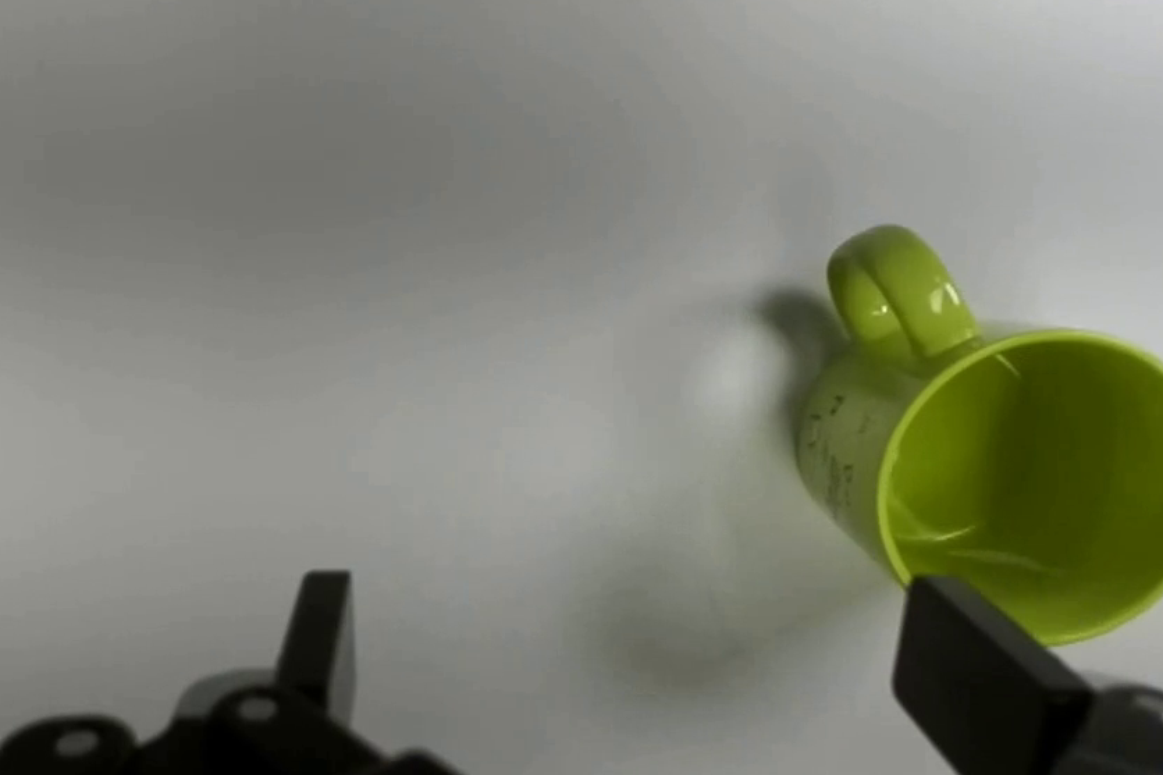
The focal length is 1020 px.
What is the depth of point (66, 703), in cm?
42.5
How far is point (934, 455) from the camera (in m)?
0.344
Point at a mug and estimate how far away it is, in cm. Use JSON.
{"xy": [1007, 452], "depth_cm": 33.2}
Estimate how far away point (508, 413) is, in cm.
37.4
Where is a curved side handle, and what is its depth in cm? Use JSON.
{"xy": [896, 297], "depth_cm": 28.2}
